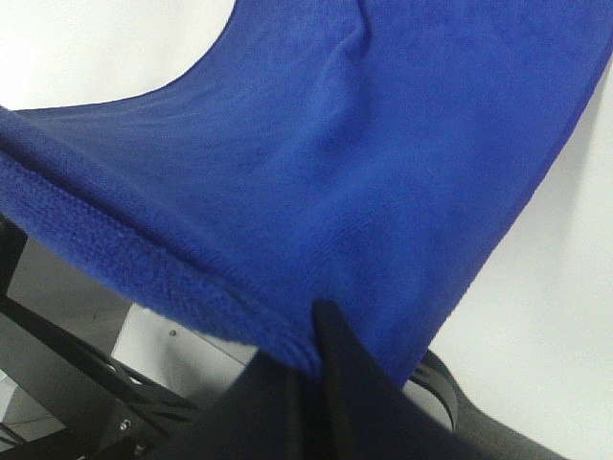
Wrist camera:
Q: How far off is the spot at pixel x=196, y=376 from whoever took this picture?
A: 55.8cm
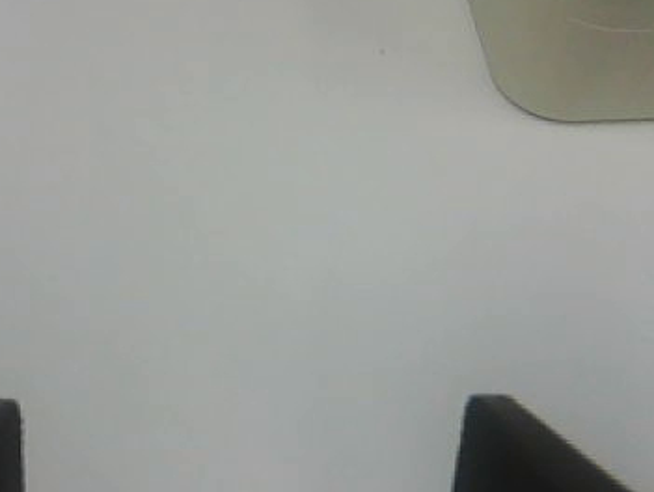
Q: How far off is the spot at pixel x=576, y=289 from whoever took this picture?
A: 39.5cm
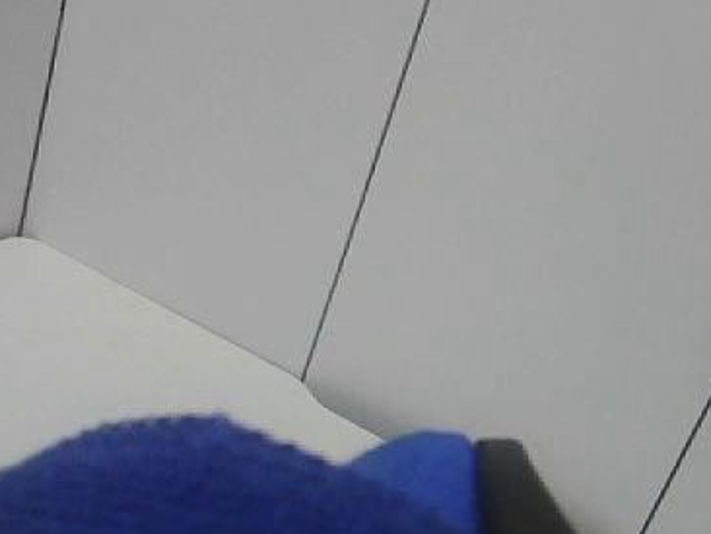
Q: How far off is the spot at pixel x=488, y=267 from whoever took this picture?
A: 88.8cm
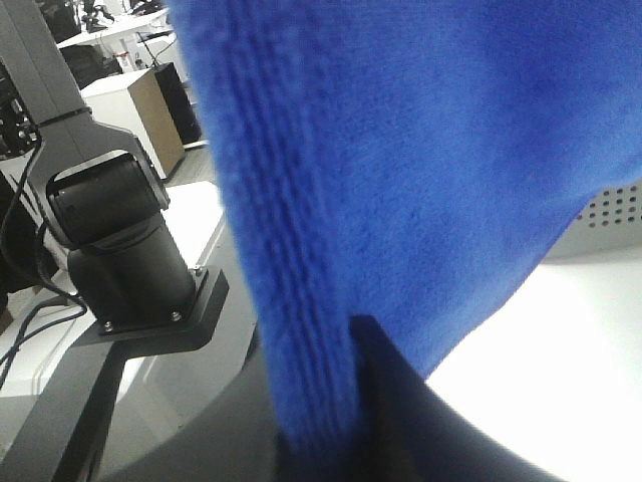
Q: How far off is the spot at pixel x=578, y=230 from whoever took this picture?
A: 44.2cm
